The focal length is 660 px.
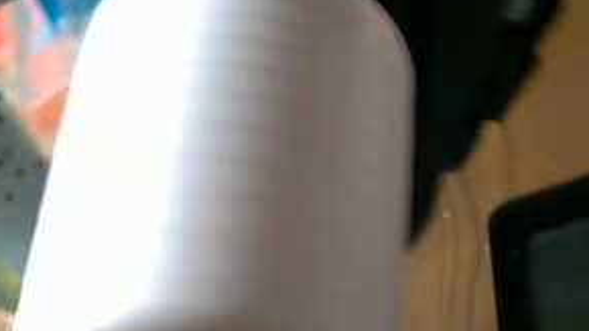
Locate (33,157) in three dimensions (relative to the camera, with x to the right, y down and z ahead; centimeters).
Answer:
(-16.4, -0.5, 41.7)

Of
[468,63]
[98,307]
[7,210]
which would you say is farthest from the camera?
[7,210]

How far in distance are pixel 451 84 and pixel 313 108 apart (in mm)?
68

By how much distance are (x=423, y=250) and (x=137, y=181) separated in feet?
1.99

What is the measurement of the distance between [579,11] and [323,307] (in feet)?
2.88

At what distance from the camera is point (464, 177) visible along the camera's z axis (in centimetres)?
73.7

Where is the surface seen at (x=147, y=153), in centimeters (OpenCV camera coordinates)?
(-2.0, -0.2, 9.2)

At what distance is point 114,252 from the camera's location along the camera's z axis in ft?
0.28

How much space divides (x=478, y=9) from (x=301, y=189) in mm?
95

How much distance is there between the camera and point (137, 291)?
0.267ft

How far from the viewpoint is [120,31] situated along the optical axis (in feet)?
0.35

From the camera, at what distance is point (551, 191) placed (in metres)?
0.58

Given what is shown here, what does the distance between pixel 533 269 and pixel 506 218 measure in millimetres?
54

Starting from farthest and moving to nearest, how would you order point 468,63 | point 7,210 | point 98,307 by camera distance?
point 7,210, point 468,63, point 98,307

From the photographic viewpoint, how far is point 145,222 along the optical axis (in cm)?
8.7

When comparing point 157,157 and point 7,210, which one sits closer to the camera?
point 157,157

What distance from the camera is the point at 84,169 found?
96 mm

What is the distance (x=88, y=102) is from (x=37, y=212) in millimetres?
324

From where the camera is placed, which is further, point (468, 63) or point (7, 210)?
point (7, 210)

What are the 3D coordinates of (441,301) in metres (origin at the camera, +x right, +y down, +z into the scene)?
(0.135, 0.124, 0.595)

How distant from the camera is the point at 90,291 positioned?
0.278ft

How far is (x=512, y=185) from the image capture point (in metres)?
0.68
